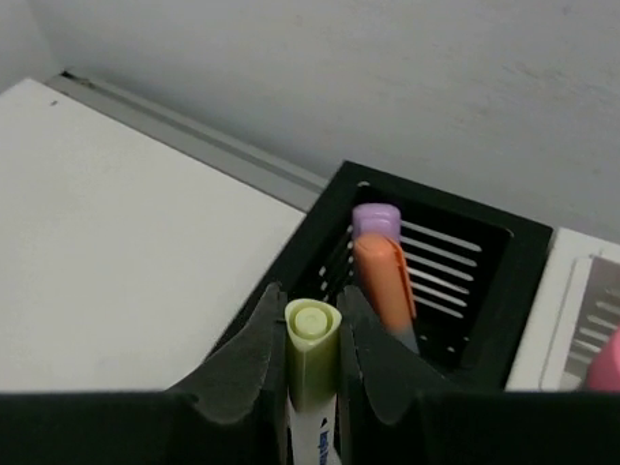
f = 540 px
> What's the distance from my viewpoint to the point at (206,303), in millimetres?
384 millimetres
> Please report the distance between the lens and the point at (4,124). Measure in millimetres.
537 millimetres
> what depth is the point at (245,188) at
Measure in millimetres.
454 millimetres
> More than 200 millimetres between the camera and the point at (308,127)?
Yep
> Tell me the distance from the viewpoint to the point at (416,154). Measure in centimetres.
42.0 centimetres
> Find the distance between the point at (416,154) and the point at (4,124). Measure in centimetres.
40.8 centimetres
